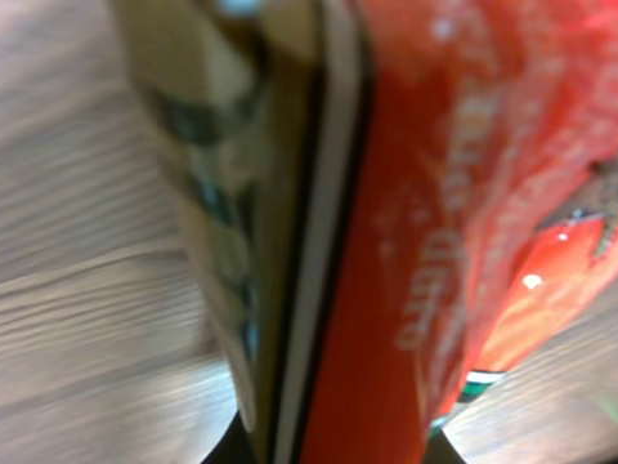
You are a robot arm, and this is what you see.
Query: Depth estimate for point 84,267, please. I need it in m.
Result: 0.226
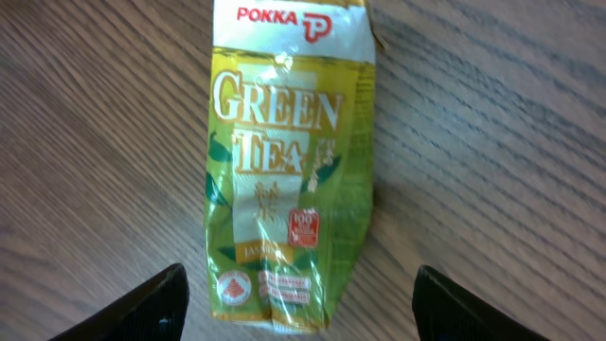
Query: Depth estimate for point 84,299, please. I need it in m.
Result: 0.192
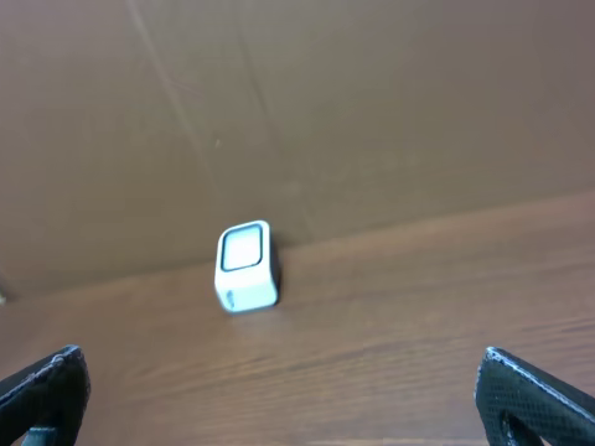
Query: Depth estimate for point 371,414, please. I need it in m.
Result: 0.419
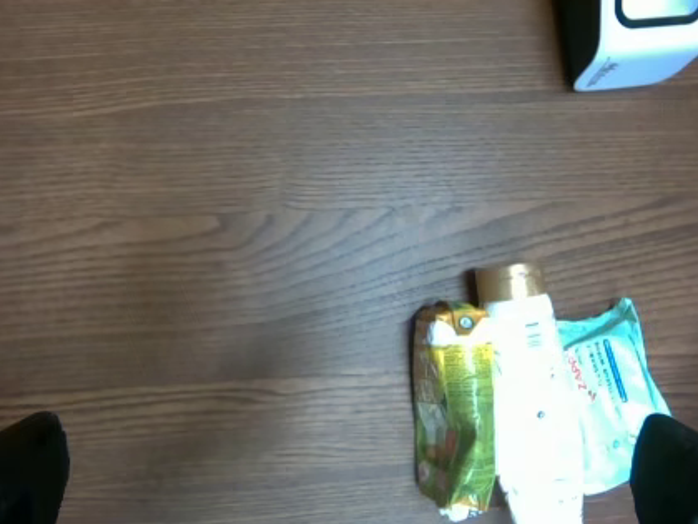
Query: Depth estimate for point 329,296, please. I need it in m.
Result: 0.407
